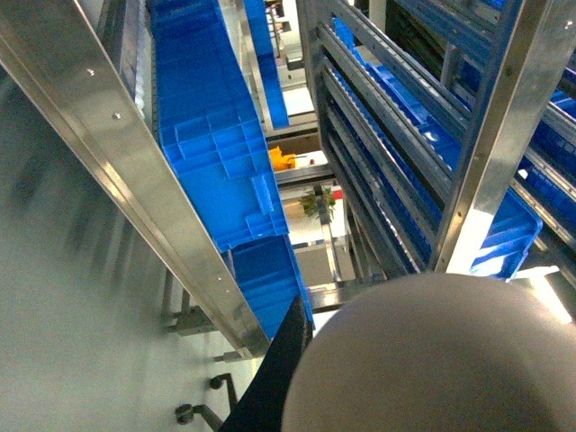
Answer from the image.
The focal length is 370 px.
Q1. Say how far pixel x=132, y=113 is from the tray at x=510, y=229. (in cm) Format: JSON
A1. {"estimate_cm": 77}

Q2. When you look at this picture and think about how far things are from the camera, which would you say is nearer, pixel x=210, y=213 or the tray at x=510, y=229? Format: JSON
A2. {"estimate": "pixel x=210, y=213"}

Q3. How far away from the viewer does pixel x=504, y=342 sit (cm)? Format: JSON
A3. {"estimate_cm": 7}

Q4. Quick sanity check: pixel x=220, y=38 more than 50 centimeters out from the camera? Format: JSON
A4. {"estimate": true}

Q5. what is distance of pixel x=391, y=259 to the camera
(in cm) Format: JSON
A5. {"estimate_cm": 121}

Q6. Which is nearer to the camera, would you say: pixel x=319, y=367 or pixel x=132, y=113? Format: JSON
A6. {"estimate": "pixel x=319, y=367"}

